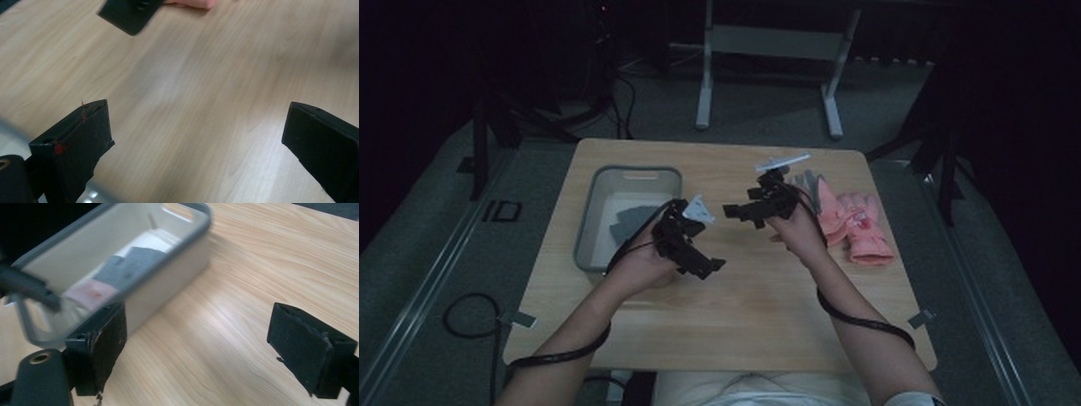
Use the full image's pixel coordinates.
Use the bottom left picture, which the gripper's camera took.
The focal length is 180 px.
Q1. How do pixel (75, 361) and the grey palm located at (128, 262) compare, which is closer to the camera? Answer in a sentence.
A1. Looking at pixel (75, 361) and the grey palm located at (128, 262), what sits nearer the lens is pixel (75, 361).

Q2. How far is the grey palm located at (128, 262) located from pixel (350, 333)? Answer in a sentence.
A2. Between the grey palm located at (128, 262) and pixel (350, 333), the distance is 32.0 cm.

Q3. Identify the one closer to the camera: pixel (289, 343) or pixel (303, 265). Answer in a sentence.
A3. Between pixel (303, 265) and pixel (289, 343), the nearer to the camera turns out to be pixel (289, 343).

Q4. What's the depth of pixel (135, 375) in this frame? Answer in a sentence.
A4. Measured from the camera, pixel (135, 375) is 23.7 cm away.

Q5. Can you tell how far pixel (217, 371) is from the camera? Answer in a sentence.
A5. From where the picture was taken, pixel (217, 371) is about 21.7 cm away.

